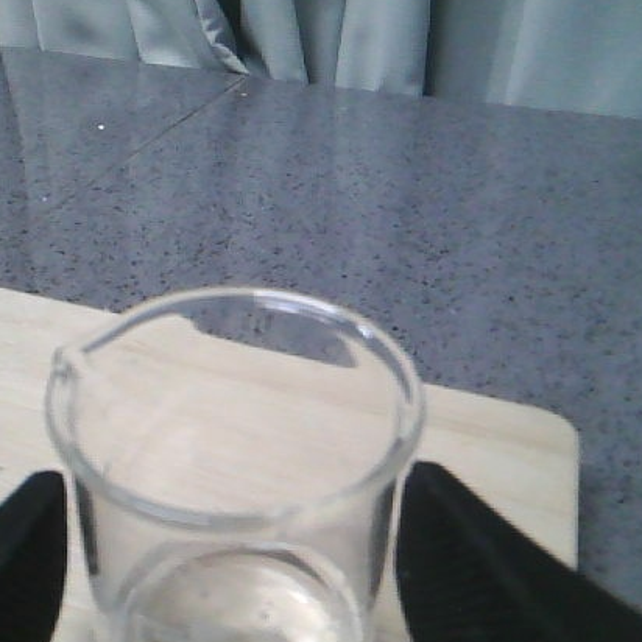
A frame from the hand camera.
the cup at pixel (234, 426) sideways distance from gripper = 0.2 cm left
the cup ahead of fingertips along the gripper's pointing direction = 5.7 cm
